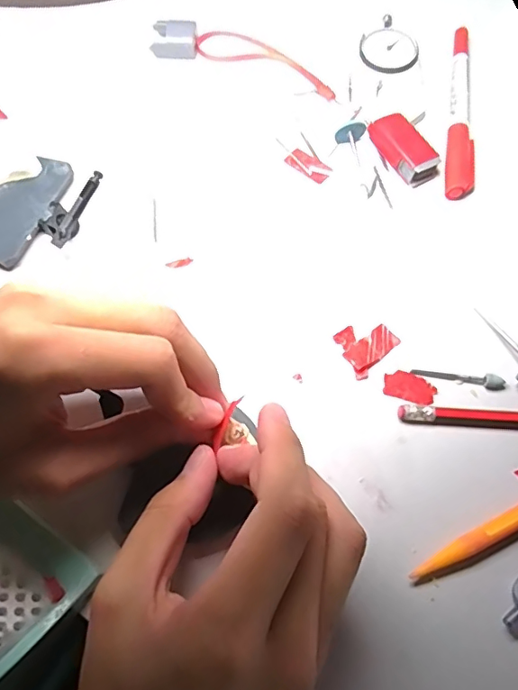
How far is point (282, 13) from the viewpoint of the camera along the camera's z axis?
1.341 ft

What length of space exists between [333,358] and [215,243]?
96mm

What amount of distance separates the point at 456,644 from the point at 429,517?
5.3 centimetres

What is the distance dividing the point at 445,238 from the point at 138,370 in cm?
20.2

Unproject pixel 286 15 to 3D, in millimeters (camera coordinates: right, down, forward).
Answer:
(21, -257, 410)

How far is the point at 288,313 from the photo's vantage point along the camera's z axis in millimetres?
276

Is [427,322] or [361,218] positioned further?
[361,218]

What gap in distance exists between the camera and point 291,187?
0.312m

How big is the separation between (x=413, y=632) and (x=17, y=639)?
16.1cm

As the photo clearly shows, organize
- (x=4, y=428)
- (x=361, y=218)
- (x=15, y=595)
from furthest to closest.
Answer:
1. (x=361, y=218)
2. (x=15, y=595)
3. (x=4, y=428)

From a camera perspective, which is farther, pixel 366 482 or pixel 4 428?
pixel 366 482

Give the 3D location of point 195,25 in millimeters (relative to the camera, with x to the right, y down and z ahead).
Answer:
(-42, -214, 353)

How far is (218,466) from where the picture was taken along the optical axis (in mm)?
206

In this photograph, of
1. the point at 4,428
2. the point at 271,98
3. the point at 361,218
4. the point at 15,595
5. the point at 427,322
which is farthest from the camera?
the point at 271,98

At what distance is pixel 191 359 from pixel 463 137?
0.226 metres

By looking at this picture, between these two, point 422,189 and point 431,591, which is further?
point 422,189

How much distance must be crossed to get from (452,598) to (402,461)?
0.062 meters

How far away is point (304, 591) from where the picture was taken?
0.161m

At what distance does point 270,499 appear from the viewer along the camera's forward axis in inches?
6.17

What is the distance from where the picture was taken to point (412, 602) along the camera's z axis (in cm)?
22.0

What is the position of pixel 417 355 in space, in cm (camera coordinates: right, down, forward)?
(8.3, 0.6, 26.6)

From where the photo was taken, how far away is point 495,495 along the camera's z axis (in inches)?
9.33

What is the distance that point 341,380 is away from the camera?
0.861 feet
